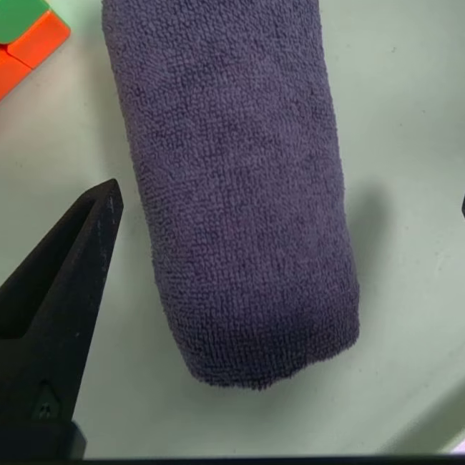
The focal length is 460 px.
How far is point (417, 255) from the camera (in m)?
0.158
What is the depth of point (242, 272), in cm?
11.0
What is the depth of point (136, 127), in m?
0.118
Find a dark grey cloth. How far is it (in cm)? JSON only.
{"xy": [210, 11], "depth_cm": 11.1}
